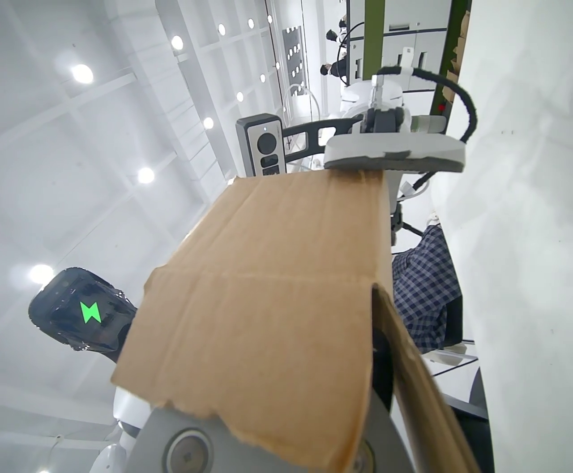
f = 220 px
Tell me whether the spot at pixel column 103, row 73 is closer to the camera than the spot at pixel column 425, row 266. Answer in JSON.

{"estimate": false}

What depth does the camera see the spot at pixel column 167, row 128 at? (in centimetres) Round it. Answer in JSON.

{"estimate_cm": 404}

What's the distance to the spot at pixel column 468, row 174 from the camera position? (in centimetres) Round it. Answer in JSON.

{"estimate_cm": 33}

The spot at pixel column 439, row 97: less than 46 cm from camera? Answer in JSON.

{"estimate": false}

